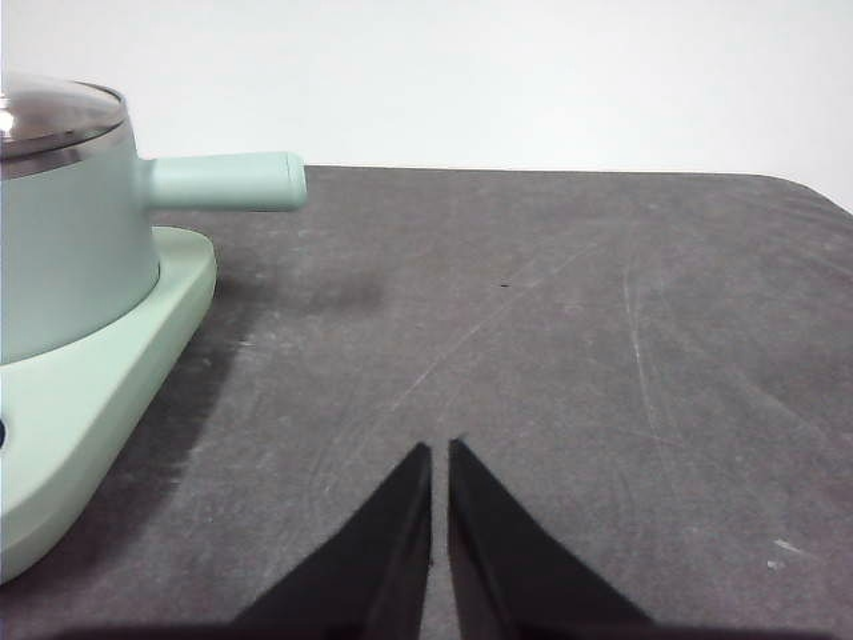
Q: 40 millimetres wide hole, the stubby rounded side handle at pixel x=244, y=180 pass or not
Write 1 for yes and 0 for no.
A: 1
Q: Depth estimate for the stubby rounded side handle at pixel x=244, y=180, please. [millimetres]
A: 310 millimetres
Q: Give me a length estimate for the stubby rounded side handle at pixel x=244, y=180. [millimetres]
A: 78 millimetres
